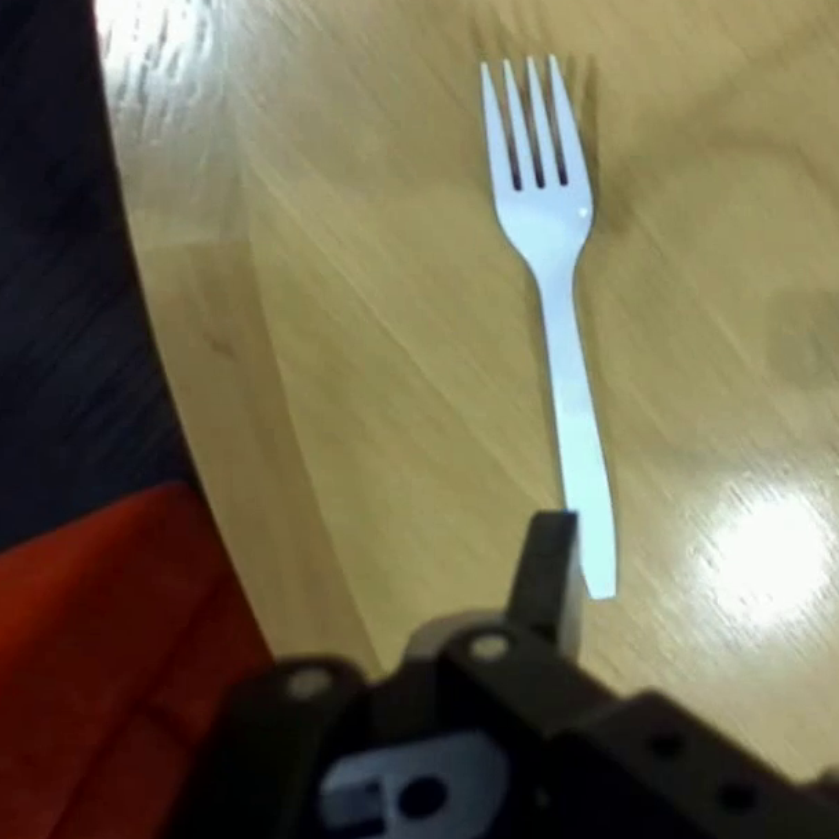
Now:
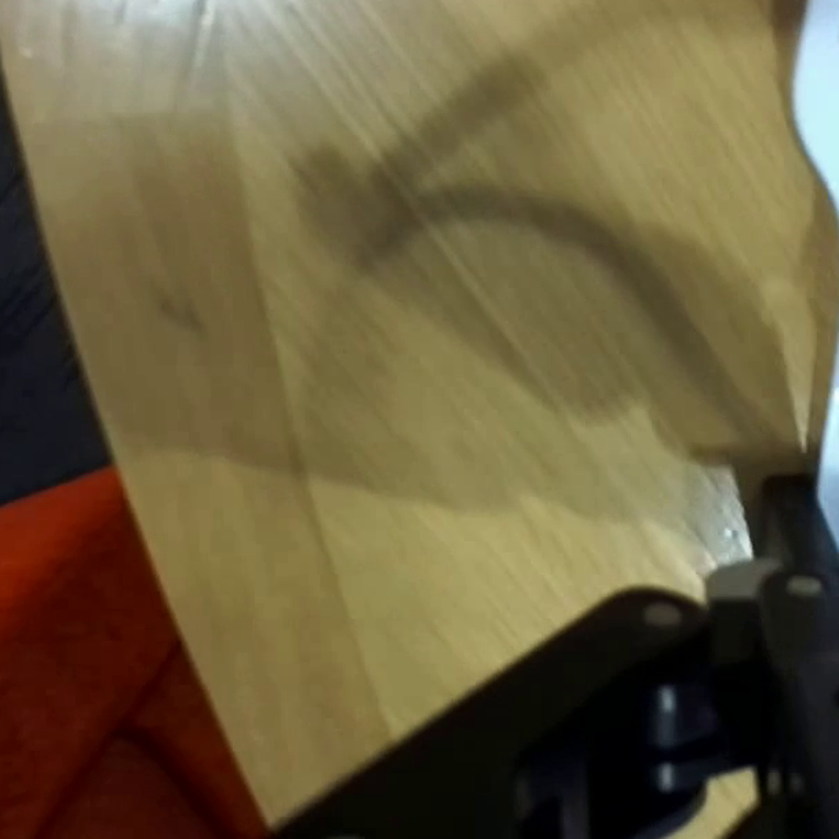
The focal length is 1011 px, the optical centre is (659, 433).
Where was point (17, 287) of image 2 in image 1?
[17, 361]
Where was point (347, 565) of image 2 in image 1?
[323, 494]
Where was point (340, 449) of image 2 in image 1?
[317, 422]
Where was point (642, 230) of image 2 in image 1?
[478, 289]
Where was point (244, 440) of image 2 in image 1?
[260, 420]
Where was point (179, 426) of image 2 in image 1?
[223, 414]
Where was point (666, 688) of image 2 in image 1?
on the gripper
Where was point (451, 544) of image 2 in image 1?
[384, 477]
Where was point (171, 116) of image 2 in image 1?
[218, 242]
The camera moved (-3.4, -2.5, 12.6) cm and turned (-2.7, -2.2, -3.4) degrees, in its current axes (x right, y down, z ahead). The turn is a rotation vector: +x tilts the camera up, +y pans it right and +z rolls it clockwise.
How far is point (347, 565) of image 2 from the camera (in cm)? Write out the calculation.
Same point in image 1: (323, 494)
Lens distortion: small
With the camera's turn undone = (323, 494) rotated by (2.7, 2.2, 3.4) degrees = (364, 427)
Disparity in y = 427 - 565 = -138 px
Pixels from centre = 427 - 433 = -6 px
Depth = (focal length * move down - pixels from centre * move ahead) / disparity = (1011 * (-2.5) - (-6) * 12.6) / (-138) = (-2527.5 - (-75.6)) / (-138) = -2451.9 / (-138) = 17.8 cm
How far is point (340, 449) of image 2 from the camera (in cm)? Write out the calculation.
Same point in image 1: (317, 422)
Lens distortion: small
With the camera's turn undone = (317, 422) rotated by (2.7, 2.2, 3.4) degrees = (362, 356)
Disparity in y = 356 - 449 = -93 px
Pixels from centre = 356 - 433 = -77 px
Depth = (focal length * move down - pixels from centre * move ahead) / disparity = (1011 * (-2.5) - (-77) * 12.6) / (-93) = (-2527.5 - (-970.2)) / (-93) = -1557.3 / (-93) = 16.7 cm
